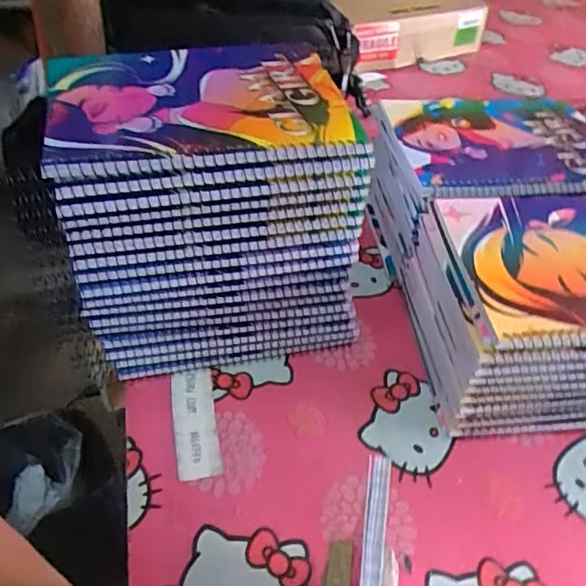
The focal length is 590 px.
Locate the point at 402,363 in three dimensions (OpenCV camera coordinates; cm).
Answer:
(9.3, 5.9, 49.7)

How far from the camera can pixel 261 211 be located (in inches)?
15.28

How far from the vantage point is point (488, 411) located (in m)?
0.423

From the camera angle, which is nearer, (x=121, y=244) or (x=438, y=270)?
(x=121, y=244)

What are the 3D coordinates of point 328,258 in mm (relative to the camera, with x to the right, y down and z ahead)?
(26, -25, 431)

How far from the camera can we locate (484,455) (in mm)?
441

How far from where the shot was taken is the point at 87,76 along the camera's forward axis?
40.5cm

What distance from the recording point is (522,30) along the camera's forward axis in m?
1.072

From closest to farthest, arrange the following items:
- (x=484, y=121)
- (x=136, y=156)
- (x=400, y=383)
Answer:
1. (x=136, y=156)
2. (x=400, y=383)
3. (x=484, y=121)

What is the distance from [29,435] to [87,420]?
98mm

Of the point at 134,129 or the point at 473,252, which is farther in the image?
the point at 473,252

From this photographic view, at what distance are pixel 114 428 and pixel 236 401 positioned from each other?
654 millimetres

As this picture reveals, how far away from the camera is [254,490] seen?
0.408 m

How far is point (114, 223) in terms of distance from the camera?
364mm

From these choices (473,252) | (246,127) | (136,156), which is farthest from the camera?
(473,252)

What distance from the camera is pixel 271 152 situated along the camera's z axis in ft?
1.171

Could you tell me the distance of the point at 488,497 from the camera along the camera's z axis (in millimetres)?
416

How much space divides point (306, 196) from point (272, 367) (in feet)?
0.549

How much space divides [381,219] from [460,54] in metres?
0.501

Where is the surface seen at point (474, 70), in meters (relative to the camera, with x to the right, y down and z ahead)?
(0.285, -0.350, 0.924)

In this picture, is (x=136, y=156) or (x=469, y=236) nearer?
(x=136, y=156)

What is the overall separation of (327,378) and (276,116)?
21.4 cm

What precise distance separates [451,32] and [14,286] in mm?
1213
